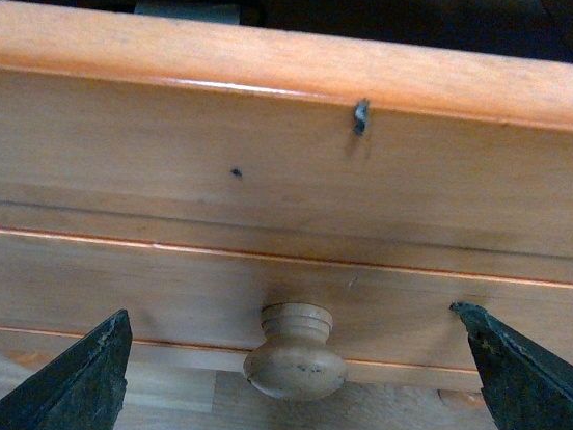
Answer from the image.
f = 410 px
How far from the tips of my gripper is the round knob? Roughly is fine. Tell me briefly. About 10 millimeters straight-line.
